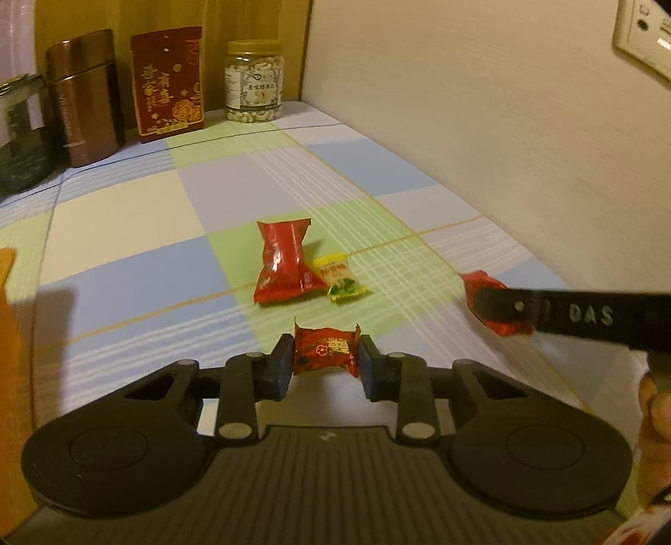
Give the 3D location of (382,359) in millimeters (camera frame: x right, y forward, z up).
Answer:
(20, 107, -34)

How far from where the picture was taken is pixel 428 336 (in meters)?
0.204

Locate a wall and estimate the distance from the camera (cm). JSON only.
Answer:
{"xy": [503, 126], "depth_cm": 27.9}

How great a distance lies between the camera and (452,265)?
10.32 inches

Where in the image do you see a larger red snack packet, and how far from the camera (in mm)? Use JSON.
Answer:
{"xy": [283, 262], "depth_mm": 207}

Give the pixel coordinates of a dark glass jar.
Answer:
(19, 134)

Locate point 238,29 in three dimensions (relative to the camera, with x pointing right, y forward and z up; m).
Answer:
(-0.153, 0.420, 0.415)

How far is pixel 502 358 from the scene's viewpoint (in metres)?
0.194

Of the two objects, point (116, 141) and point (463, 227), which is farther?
point (116, 141)

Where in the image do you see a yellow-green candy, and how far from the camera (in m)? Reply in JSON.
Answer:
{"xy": [340, 279], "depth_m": 0.220}

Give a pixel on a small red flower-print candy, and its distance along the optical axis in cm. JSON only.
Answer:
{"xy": [325, 350], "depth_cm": 15.0}

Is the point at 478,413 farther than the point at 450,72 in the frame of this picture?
No

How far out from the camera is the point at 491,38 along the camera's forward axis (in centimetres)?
24.0

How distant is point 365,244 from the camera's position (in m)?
0.269

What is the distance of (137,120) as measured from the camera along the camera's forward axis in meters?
0.358

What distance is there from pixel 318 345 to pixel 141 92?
1.387 ft

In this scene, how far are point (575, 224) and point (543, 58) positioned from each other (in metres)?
0.174

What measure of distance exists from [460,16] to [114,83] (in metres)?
0.468

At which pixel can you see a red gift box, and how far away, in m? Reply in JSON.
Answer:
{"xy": [168, 80], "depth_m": 0.347}

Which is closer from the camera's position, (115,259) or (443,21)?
(115,259)

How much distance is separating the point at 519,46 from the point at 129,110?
0.534 m

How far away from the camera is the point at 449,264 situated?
0.263 metres

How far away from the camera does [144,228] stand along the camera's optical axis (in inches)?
9.98
